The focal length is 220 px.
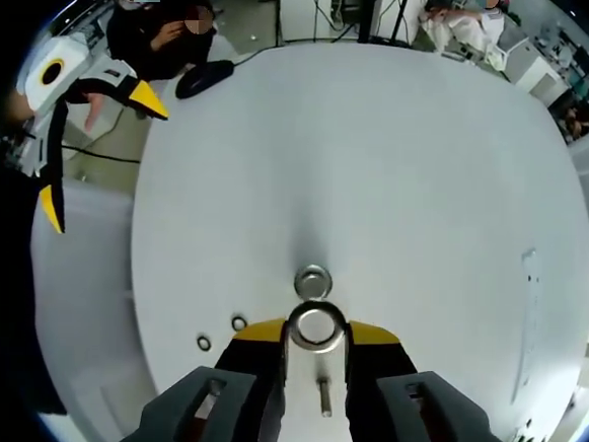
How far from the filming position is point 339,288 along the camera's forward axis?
0.20m

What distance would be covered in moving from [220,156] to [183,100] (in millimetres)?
162

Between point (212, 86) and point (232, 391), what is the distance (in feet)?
1.26

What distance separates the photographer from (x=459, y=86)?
261 millimetres

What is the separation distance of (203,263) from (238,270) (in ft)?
0.14

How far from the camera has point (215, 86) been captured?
0.945 feet

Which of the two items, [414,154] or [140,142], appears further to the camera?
[140,142]

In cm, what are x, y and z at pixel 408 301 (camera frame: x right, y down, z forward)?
(11.7, 8.3, 19.0)

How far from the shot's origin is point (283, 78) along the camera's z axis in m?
0.28

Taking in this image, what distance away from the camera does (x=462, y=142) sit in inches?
9.06

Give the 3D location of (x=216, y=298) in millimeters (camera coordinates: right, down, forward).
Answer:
(-84, 81, 208)

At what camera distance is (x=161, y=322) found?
0.675 ft

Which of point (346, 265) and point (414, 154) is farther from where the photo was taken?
point (414, 154)

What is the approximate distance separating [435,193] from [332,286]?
16.4 cm

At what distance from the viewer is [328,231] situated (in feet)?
0.71

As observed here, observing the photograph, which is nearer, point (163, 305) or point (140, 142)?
point (163, 305)

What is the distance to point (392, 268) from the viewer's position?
200 millimetres
